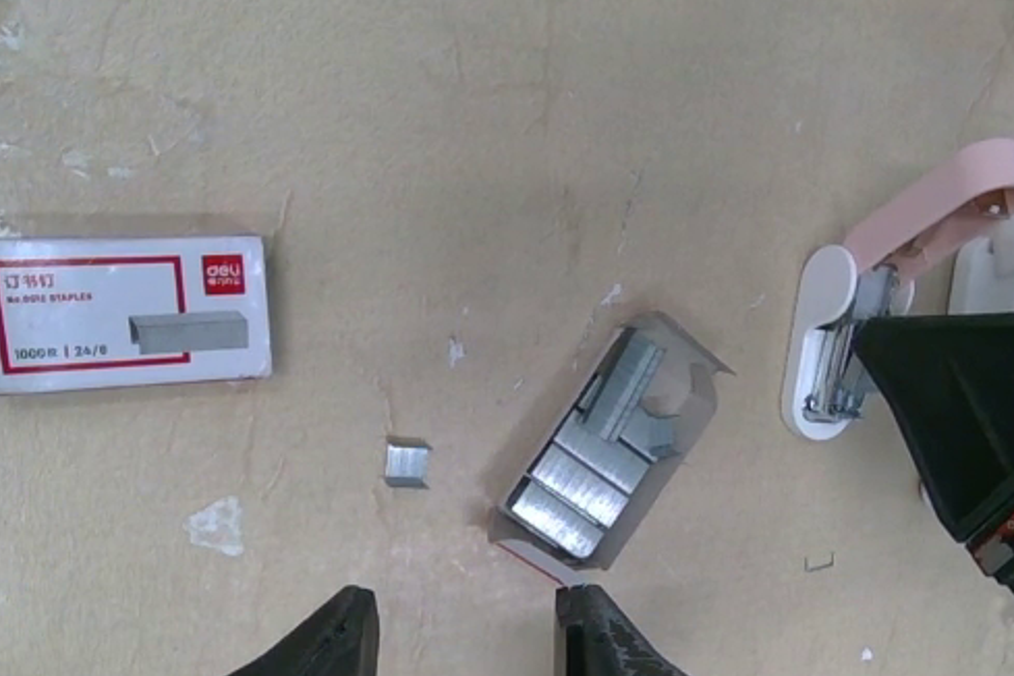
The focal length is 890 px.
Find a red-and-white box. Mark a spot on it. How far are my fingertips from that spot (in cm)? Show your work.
Where the fingertips would meet: pixel (476, 605), depth ≈ 14.8 cm
Red-and-white box: pixel (117, 314), depth ≈ 21.8 cm
Forward = object depth − fingertip depth = 21.8 − 14.8 = 7.0 cm
Right of the fingertips ≈ -9.2 cm
Down from the fingertips ≈ -5.9 cm
Straight-line distance = √(forward² + right² + down²) = √(7.0² + (-9.2)² + (-5.9)²) = 13.0 cm
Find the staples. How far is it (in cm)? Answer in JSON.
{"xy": [589, 484], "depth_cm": 28.5}
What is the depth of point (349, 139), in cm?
24.5
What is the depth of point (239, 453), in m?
0.251
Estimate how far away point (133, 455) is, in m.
0.241
